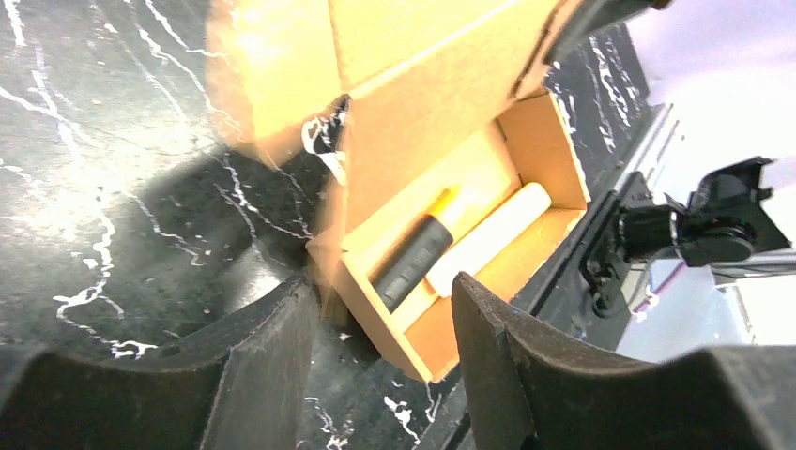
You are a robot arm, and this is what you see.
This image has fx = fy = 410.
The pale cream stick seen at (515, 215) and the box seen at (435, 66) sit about 7.8 inches from each other.
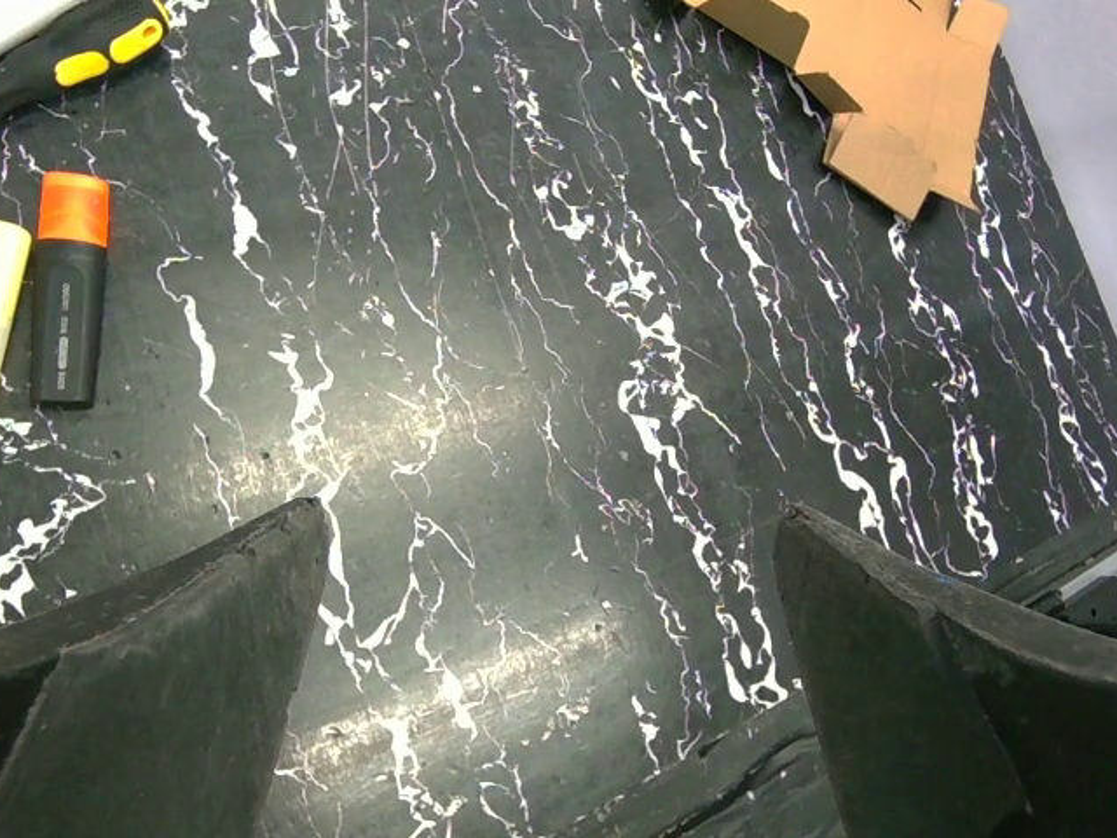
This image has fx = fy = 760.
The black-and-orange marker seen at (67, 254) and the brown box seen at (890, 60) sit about 24.4 inches from each other.
